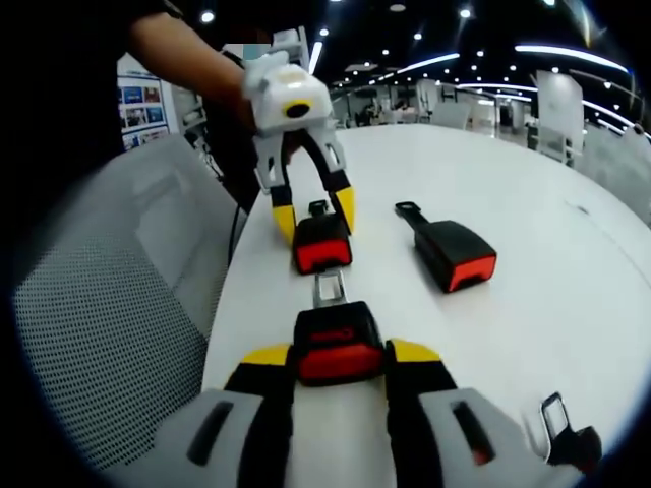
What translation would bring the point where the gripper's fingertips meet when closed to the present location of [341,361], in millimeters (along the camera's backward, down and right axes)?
(24, -4, 1)

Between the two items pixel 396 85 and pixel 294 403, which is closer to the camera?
pixel 294 403

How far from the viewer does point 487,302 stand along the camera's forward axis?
0.424ft

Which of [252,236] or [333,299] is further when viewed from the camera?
[252,236]

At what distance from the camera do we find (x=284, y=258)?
218 millimetres

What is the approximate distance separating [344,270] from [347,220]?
0.204 ft

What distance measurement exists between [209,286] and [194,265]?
0.091 feet

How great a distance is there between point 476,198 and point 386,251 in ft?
0.638

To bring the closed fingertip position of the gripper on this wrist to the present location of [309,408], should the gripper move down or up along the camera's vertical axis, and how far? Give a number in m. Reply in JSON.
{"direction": "down", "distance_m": 0.028}

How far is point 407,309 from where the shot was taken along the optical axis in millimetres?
143

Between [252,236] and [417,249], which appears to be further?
[252,236]

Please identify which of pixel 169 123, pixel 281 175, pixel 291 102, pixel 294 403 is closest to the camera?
pixel 294 403

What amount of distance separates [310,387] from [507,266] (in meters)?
0.192

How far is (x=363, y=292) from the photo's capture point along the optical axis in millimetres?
165

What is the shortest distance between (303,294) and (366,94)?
21.344 ft

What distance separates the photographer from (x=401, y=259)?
188 millimetres

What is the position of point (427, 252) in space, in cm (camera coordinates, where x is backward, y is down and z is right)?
(-16.3, 0.3, 7.8)

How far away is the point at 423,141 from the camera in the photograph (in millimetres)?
670

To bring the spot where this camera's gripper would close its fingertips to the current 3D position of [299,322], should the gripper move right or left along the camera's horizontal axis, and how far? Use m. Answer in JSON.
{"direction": "left", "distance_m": 0.023}

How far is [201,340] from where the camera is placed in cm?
15.8

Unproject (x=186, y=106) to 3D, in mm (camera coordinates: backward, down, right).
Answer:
(-1580, -1602, -1623)

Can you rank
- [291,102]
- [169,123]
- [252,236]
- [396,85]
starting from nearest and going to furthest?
[291,102] < [252,236] < [169,123] < [396,85]

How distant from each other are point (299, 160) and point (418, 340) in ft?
2.112

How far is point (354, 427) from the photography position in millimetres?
84

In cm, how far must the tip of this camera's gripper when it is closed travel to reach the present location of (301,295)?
6.0

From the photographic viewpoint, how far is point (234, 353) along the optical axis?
0.132m

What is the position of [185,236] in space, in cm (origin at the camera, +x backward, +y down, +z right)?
(-20.7, -1.5, -16.9)
